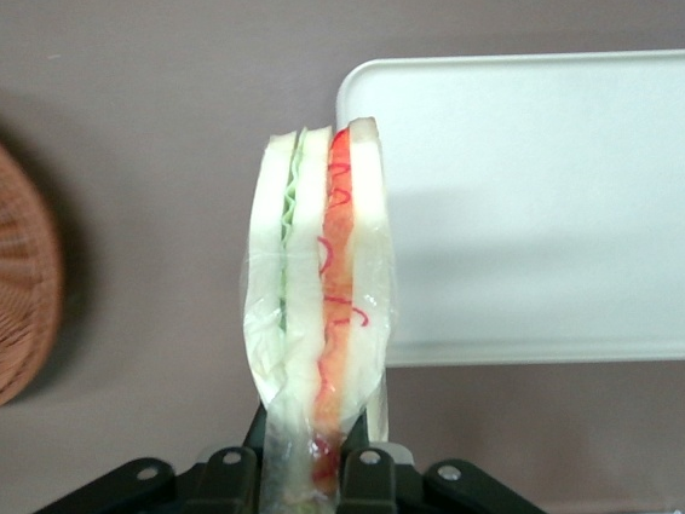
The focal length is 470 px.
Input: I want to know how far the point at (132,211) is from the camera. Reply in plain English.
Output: Its depth is about 420 mm.
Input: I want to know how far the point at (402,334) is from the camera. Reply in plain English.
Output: Its depth is about 430 mm.
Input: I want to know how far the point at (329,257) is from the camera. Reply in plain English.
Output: Its depth is about 147 mm.
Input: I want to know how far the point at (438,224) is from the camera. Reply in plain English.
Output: Its depth is about 409 mm.
